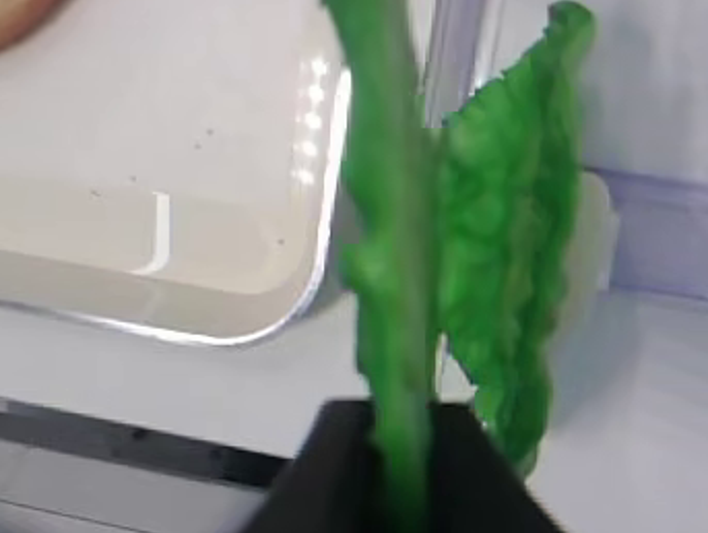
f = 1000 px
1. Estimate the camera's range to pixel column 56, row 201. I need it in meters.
0.307 m or so.
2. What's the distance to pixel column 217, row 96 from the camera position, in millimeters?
Close to 292 mm.
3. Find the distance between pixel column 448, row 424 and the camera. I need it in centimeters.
Around 11.0 cm.
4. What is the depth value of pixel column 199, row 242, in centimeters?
30.0 cm or so.
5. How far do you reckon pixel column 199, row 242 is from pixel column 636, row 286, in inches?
About 5.0 in apart.
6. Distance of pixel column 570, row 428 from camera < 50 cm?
Yes.
